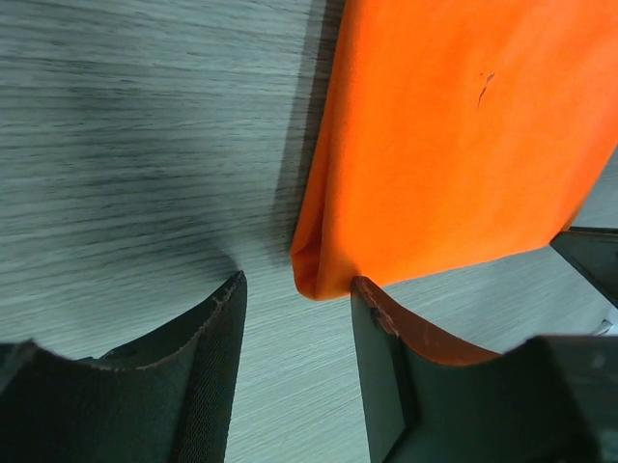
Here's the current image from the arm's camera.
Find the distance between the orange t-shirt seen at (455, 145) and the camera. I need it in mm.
165 mm

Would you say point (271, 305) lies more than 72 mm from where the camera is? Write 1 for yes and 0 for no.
1

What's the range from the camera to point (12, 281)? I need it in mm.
108 mm

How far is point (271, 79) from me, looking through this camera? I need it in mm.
120 mm

